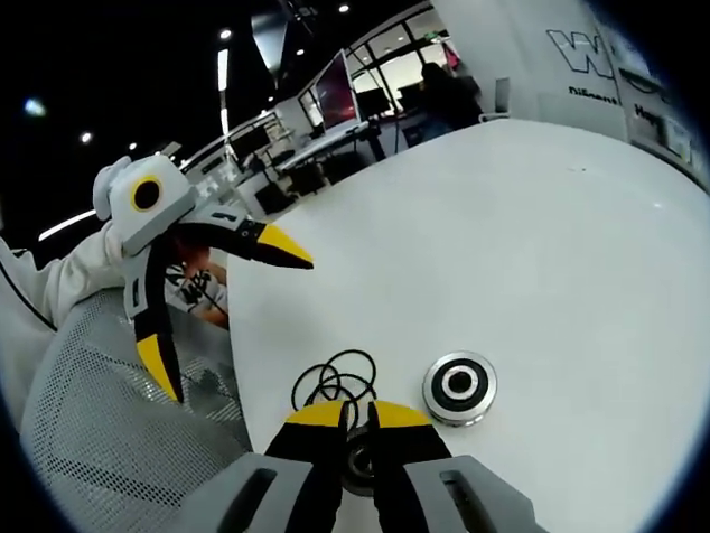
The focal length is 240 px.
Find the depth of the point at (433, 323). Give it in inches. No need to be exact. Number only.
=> 6
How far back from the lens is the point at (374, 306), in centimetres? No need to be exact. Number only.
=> 20
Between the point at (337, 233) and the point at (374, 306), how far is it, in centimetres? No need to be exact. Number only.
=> 16
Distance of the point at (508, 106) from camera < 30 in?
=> no
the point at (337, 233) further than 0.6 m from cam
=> no
